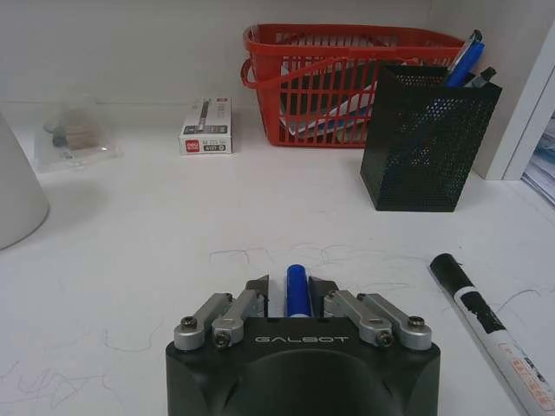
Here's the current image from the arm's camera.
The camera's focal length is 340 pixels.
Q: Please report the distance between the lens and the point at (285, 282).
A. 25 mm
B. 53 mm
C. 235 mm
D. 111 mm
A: C
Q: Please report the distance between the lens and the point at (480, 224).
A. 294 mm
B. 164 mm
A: A
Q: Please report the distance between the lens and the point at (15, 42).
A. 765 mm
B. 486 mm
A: B
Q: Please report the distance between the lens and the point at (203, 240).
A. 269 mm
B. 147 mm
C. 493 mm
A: A
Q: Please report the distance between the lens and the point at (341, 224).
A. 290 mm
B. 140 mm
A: A
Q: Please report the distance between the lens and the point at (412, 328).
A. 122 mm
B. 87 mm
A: A
